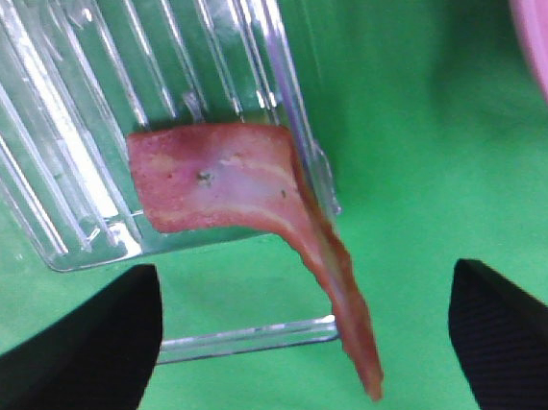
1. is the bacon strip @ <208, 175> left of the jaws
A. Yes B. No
A.
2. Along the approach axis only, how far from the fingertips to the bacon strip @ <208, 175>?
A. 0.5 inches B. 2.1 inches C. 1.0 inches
B.
